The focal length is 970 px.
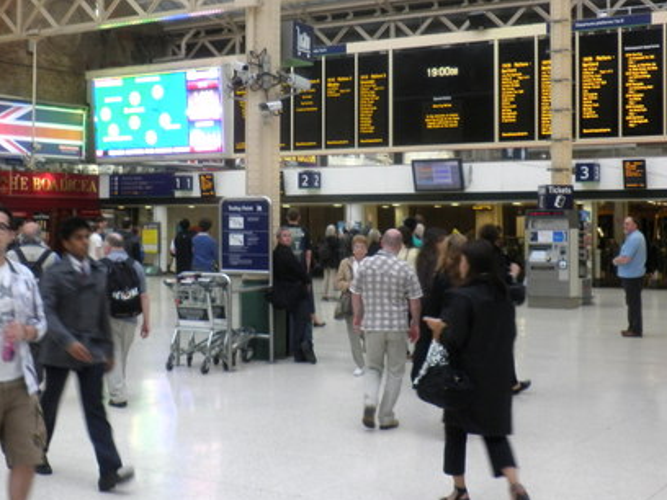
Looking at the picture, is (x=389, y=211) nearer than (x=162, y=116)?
No

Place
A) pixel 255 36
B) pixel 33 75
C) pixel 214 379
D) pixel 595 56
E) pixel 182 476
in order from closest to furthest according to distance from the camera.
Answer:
pixel 182 476, pixel 214 379, pixel 255 36, pixel 595 56, pixel 33 75

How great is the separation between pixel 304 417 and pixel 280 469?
1.64 m

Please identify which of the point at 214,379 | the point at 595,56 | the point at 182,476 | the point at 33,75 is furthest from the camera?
the point at 33,75

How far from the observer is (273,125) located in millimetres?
11168

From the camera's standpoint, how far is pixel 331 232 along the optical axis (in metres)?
19.4

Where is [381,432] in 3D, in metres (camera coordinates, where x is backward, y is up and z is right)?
(-7.01, -1.30, 0.34)

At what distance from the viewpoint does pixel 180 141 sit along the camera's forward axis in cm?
2211

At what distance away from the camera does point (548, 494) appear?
5482 millimetres

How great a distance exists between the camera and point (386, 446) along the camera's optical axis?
6.55 meters

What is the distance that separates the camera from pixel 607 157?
2201 centimetres

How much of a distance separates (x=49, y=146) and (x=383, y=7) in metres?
10.2

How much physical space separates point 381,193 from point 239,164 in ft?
15.6

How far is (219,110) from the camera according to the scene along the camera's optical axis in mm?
21395

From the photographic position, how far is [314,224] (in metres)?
28.6

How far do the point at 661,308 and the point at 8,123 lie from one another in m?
17.5

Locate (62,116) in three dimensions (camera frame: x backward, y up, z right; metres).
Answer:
(-27.50, 3.84, -7.81)

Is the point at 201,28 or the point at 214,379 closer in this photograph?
the point at 214,379

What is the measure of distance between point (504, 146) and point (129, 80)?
29.9 feet

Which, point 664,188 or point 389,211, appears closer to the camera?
point 664,188

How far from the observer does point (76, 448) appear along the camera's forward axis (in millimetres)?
6289

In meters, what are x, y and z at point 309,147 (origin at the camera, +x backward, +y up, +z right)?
(-22.52, 2.38, -0.55)

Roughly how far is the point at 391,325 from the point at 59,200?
21.4 meters
